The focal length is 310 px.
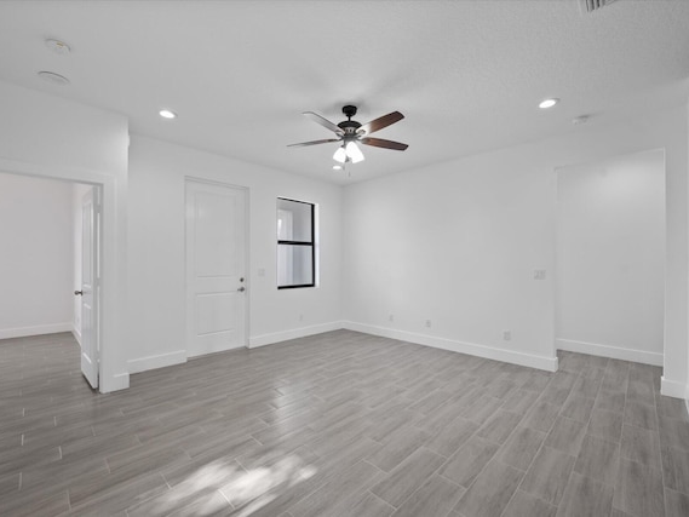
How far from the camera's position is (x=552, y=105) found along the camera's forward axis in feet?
10.0

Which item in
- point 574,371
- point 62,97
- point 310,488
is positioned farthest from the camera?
point 574,371

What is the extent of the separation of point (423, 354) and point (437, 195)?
8.02 ft

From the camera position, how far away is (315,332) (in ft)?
19.1

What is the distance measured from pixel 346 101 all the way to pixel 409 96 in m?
0.58

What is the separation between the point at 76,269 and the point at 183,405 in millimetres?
4601

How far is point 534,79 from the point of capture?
2.60 meters

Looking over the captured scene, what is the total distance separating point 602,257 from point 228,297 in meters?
5.50

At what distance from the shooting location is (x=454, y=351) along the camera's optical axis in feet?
15.4

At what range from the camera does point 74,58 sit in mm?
2326

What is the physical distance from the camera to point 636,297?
4.26 metres

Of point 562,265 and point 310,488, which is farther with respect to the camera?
point 562,265

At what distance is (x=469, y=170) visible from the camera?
460 cm

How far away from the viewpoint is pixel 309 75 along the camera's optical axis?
2.53 metres

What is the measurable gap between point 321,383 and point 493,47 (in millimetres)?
3379

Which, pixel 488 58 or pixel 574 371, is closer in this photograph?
pixel 488 58

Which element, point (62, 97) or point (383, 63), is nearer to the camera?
point (383, 63)

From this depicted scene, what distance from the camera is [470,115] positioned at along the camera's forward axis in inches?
129

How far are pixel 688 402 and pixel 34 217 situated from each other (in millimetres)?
9349

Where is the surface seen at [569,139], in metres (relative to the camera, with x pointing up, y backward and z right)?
(1.41, -3.74, 2.67)

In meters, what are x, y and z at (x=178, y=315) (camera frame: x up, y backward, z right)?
(-0.75, -4.12, -2.19)

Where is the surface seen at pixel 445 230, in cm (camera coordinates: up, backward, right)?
(44, -489, 156)

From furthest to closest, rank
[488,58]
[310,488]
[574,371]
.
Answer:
[574,371] → [488,58] → [310,488]
